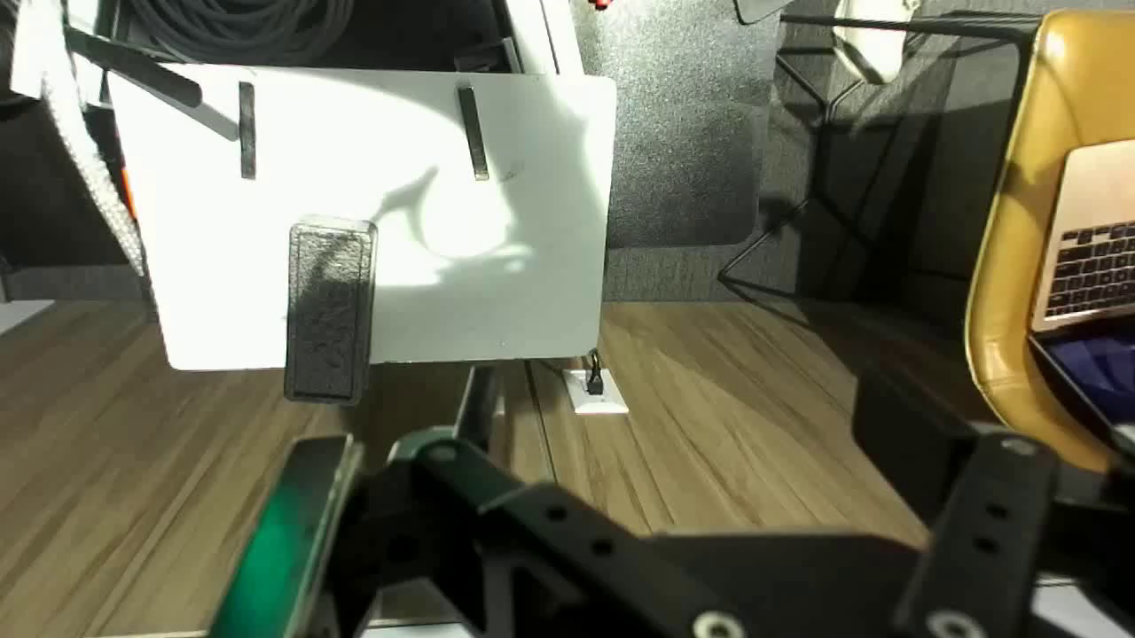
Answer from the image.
**Question:** Need to know how long the dark rectangular block is before moving on.
**Answer:** about 12.2cm

**Question:** gripper aperture needed for the dark rectangular block?
**Answer:** about 5.6cm

**Question:** I want to know how far the white board at (531, 311) is from the small white socket plate at (609, 403).
**Answer:** about 53.6cm

**Question:** What's the depth to the open laptop?
**Answer:** about 69.9cm

